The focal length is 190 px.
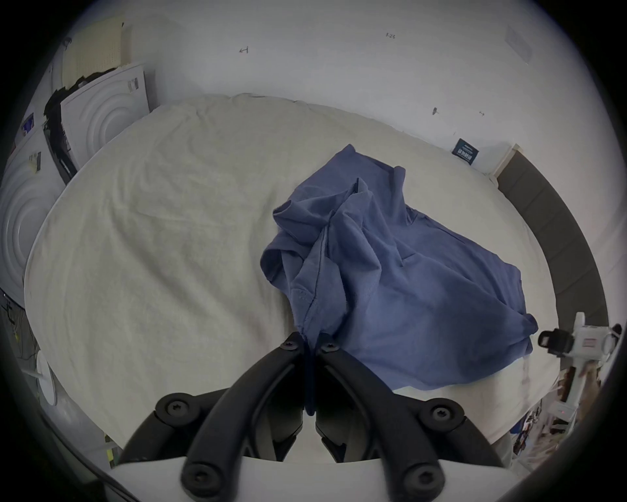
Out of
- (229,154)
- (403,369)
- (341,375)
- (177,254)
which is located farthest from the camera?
(229,154)

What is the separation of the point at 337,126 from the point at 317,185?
371 millimetres

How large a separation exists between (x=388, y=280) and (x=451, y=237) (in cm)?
20.9

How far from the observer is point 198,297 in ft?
0.587

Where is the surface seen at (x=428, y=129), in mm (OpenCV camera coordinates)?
(613, -656, 730)

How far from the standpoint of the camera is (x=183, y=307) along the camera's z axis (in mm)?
169

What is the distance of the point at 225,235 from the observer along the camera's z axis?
22.6 cm

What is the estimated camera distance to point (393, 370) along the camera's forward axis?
0.543 ft

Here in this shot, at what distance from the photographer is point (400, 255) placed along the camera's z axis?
25.3 centimetres

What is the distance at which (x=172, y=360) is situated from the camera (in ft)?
0.448

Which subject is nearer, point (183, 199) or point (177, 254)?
point (177, 254)

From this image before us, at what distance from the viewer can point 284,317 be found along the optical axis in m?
0.188

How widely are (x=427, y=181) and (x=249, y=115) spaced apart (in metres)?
0.575

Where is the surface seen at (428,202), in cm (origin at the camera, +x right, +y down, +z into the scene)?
(26.6, -11.4, 36.9)

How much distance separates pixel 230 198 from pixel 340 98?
831 millimetres

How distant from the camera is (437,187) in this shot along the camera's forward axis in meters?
0.431

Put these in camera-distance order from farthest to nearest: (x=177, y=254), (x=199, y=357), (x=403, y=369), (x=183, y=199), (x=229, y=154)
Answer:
1. (x=229, y=154)
2. (x=183, y=199)
3. (x=177, y=254)
4. (x=403, y=369)
5. (x=199, y=357)

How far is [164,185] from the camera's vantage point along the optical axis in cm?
25.1

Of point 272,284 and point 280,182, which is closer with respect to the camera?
point 272,284

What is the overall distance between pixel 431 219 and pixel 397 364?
11.00 inches

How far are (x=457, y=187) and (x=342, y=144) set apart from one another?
0.412m

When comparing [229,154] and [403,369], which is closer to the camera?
[403,369]

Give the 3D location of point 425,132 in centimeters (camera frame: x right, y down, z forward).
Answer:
(59.8, -64.1, 74.9)
